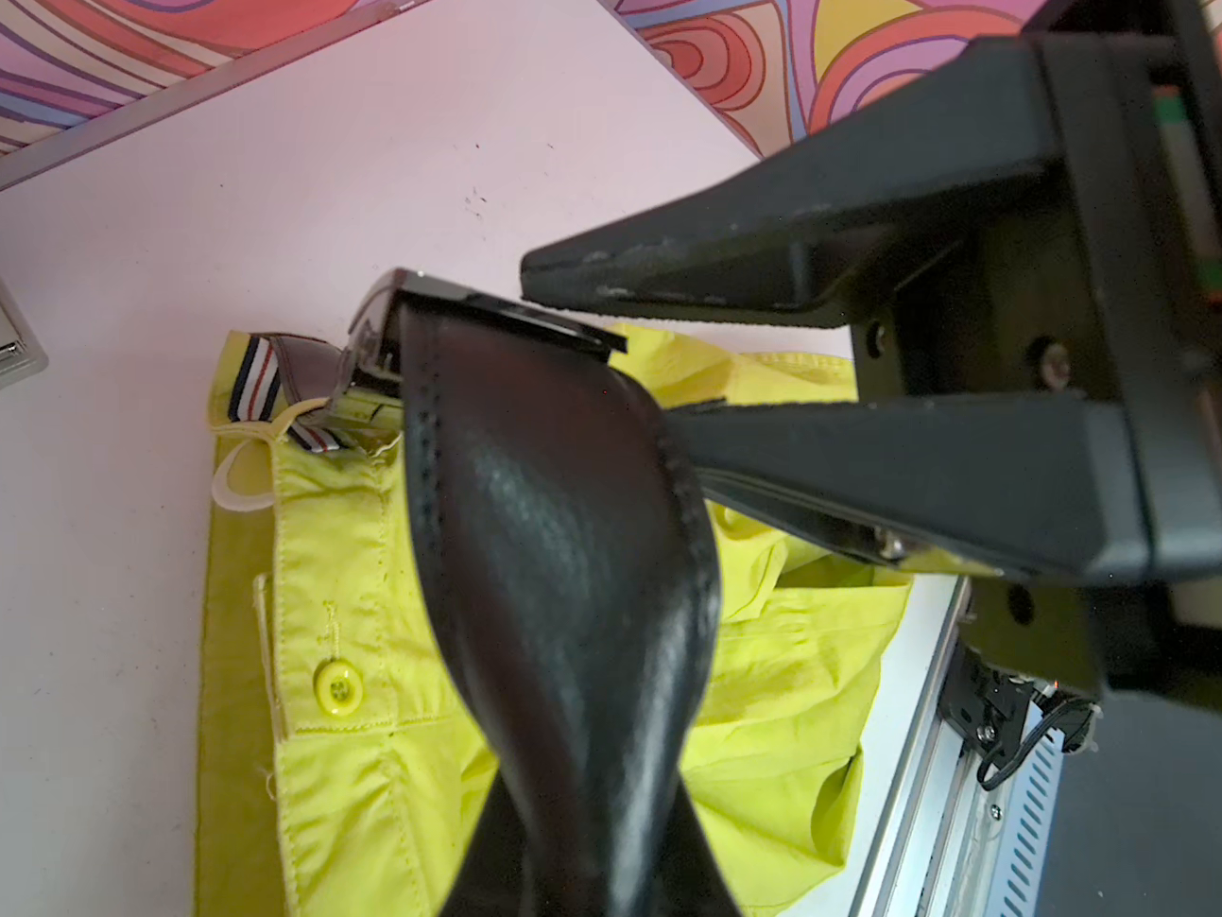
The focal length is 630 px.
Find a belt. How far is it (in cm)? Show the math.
Location: (552, 596)
Edges: (430, 621), (721, 593)
Span in the image = √((721 - 430)² + (621 - 593)²) = 292 px
True span ≈ 3.5 cm
Depth = focal length · true span / span in the image = 630 · 3.5 / 292 = 7.6 cm
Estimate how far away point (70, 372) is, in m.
0.385
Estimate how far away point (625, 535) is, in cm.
7.8
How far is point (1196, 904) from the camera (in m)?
0.509
